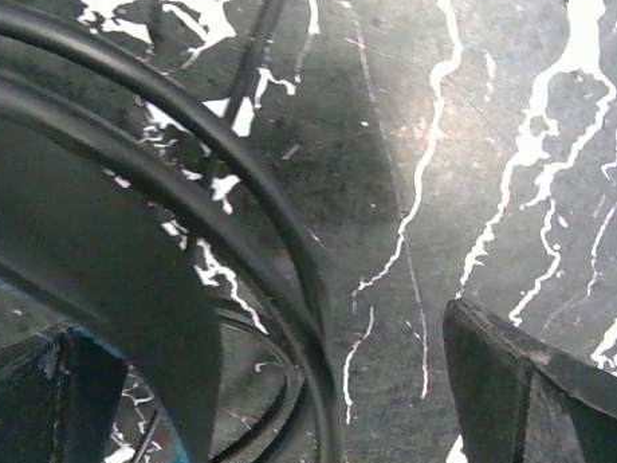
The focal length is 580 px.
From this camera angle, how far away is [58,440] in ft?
0.345

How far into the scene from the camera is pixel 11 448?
89 millimetres

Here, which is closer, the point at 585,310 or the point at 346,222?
the point at 346,222

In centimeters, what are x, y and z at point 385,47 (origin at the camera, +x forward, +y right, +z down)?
(15.2, 2.0, -4.8)

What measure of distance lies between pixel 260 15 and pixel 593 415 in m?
0.116

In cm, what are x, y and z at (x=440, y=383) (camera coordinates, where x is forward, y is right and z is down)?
(21.2, 4.9, 5.6)

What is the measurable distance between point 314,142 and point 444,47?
0.140 feet

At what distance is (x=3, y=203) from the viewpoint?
7.7cm

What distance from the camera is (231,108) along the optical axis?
0.156m

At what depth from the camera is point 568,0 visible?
0.489 ft

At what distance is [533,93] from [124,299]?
0.412ft

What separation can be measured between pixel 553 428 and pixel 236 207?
0.360 ft

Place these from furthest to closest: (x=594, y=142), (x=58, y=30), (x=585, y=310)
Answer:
(x=585, y=310) > (x=594, y=142) > (x=58, y=30)

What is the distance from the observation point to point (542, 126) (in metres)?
0.166

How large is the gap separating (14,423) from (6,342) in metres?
0.111

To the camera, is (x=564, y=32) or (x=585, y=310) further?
(x=585, y=310)

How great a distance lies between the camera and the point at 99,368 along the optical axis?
12.6 centimetres

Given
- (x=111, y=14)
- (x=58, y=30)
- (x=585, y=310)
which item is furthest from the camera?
(x=585, y=310)

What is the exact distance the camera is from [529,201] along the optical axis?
0.177 m

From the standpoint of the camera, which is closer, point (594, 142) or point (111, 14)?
point (111, 14)

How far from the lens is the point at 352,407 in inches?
8.42

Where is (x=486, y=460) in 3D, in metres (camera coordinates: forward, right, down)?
(0.114, 0.035, 0.046)

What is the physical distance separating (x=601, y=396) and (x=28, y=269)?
8.0 centimetres
